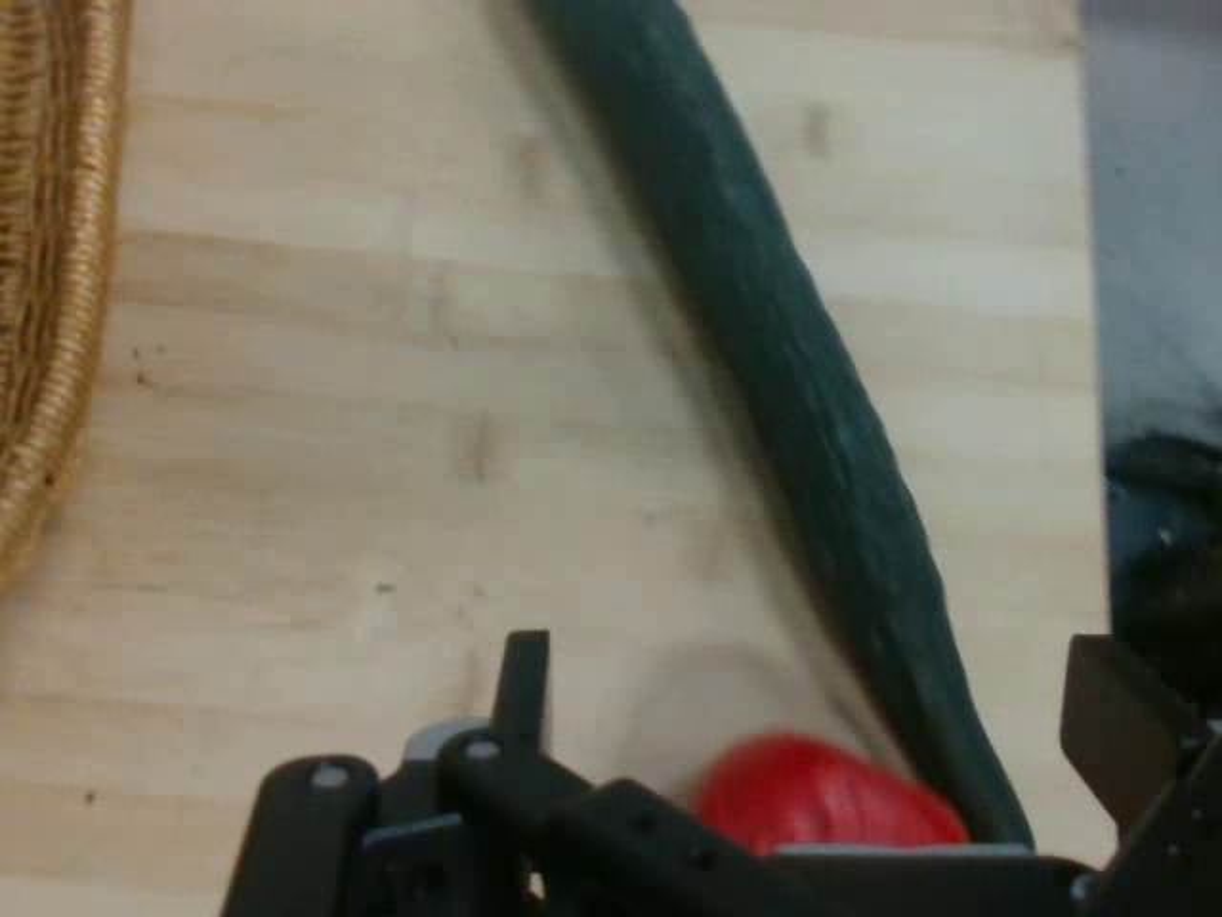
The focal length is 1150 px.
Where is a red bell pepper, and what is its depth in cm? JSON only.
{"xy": [825, 799], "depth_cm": 27.3}
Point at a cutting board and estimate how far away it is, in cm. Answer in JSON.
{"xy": [384, 440], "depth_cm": 35.0}
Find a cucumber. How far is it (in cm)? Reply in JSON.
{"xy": [802, 383], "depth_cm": 33.7}
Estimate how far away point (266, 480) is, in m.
0.344
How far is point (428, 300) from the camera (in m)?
0.363
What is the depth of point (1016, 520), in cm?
36.2
